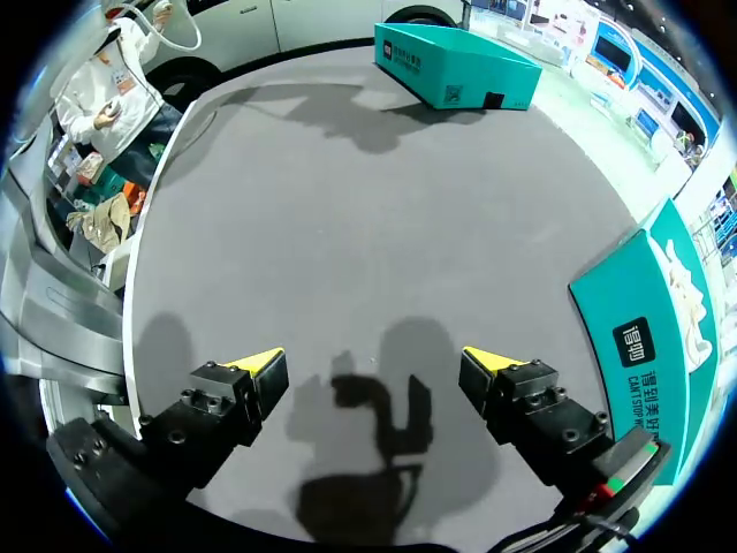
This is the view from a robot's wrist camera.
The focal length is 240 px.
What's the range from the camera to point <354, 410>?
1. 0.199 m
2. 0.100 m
1

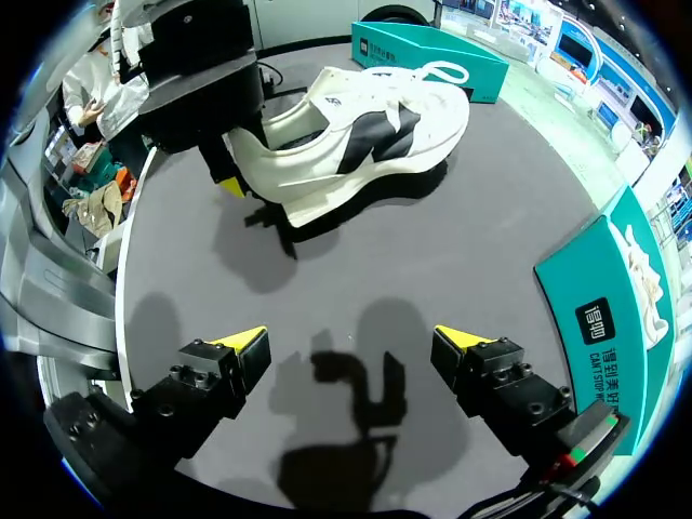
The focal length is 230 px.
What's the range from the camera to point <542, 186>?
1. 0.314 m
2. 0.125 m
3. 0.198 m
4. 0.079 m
1

